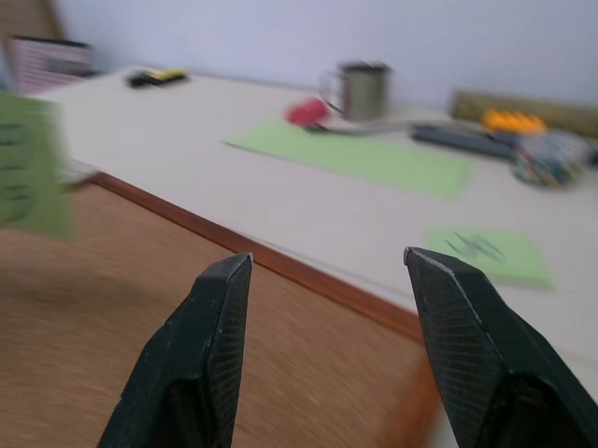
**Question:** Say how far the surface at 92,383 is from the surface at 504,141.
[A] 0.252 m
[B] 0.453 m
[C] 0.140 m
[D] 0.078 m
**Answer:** B

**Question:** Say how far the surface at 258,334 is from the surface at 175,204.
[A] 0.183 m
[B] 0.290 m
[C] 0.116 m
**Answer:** A

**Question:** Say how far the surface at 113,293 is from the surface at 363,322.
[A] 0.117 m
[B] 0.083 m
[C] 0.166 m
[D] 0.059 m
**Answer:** C

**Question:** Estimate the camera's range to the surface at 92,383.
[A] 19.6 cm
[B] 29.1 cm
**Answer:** A

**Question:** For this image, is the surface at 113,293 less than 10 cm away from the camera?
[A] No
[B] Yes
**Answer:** A

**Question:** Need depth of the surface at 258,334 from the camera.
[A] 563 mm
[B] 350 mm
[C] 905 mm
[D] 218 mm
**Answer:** D

